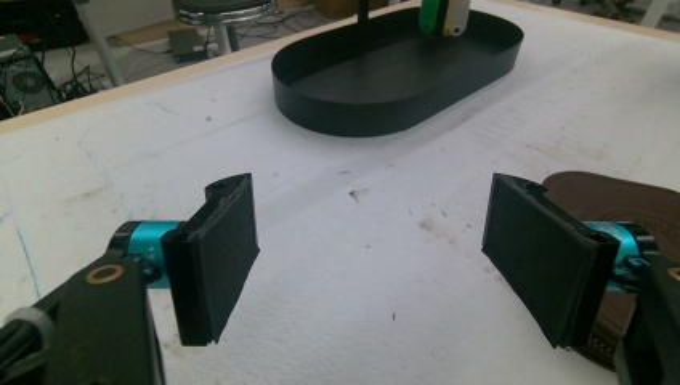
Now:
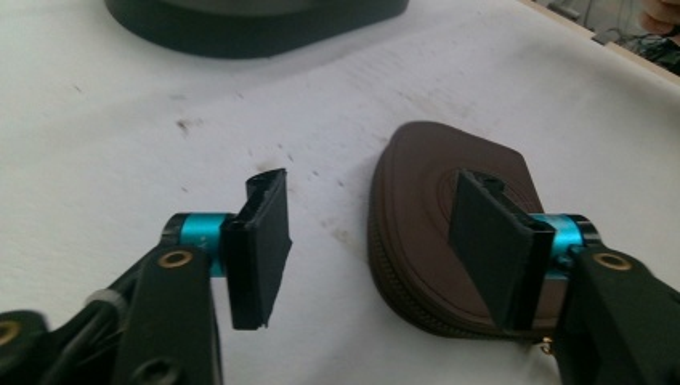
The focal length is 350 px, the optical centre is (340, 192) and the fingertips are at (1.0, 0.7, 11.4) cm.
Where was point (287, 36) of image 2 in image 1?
[419, 110]
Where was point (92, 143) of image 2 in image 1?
[295, 214]
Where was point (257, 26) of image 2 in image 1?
[396, 107]
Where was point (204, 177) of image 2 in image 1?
[380, 235]
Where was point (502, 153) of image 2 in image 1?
[649, 191]
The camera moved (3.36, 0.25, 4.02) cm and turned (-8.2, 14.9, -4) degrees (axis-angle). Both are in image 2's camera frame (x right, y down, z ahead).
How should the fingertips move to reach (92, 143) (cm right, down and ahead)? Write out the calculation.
In image 1: (295, 214)
Lens distortion: small
Without the rotation = (295, 214) rotated by (8.2, -14.9, 4) degrees = (197, 157)
Parallax in x = 197 - 92 = 105 px
Pixels from centre = 197 - 340 = -143 px
Depth = (focal length * move right - pixels from centre * move ahead) / parallax = (350 * 3.36 - (-143) * 4.02) / 105 = (1176 - (-574.86)) / 105 = 1750.86 / 105 = 16.7 cm
Right of the camera ~ -12.0 cm
Down from the camera ~ -2.4 cm
Offset = (right, down, depth) - fingertips = (-12.0, -2.4, 16.7) - (1.0, 0.7, 11.4) = (-13.0, -3.1, 5.3) cm
Would the fingertips close on that exact spot? no
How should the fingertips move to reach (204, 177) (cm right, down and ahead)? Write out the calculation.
In image 1: (380, 235)
Lens distortion: small
Without the rotation = (380, 235) rotated by (8.2, -14.9, 4) degrees = (287, 184)
Parallax in x = 287 - 204 = 83 px
Pixels from centre = 287 - 340 = -53 px
Depth = (focal length * move right - pixels from centre * move ahead) / parallax = (350 * 3.36 - (-53) * 4.02) / 83 = (1176 - (-213.06)) / 83 = 1389.06 / 83 = 16.7 cm
Right of the camera = (x - centre x) * depth / focal length = (204 - 340) * 16.7 / 350 = -6.5 cm
Down from the camera = (y - centre y) * depth / focal length = (177 - 192) * 16.7 / 350 = -0.7 cm
Offset = (right, down, depth) - fingertips = (-6.5, -0.7, 16.7) - (1.0, 0.7, 11.4) = (-7.5, -1.4, 5.3) cm
Would the fingertips close on that exact spot? no
